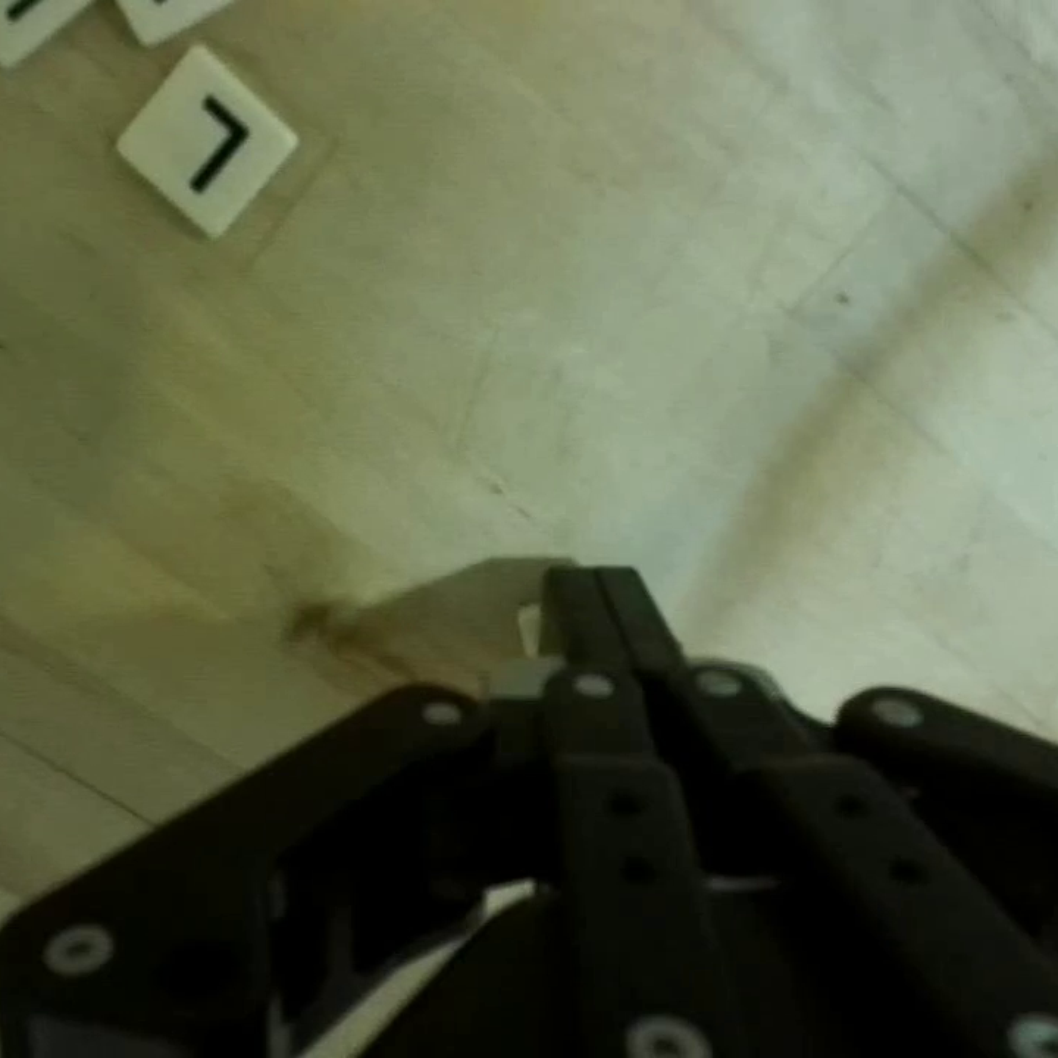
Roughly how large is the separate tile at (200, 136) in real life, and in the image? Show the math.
Physical size: about 1.9 cm
Endpoints: (154, 95), (260, 189)
Size in the image = sqrt((260 - 154)^2 + (189 - 95)^2) = 142 px
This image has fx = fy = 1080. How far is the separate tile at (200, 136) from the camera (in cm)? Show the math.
Distance from the camera = focal length * physical size / size in the image = 1080 * 1.9 / 142 = 14.5 cm
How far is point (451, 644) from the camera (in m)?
0.184
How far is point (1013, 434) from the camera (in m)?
0.173
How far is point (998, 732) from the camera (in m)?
0.118
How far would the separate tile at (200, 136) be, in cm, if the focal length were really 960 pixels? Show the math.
Distance from the camera = focal length * physical size / size in the image = 960 * 1.9 / 142 = 12.8 cm
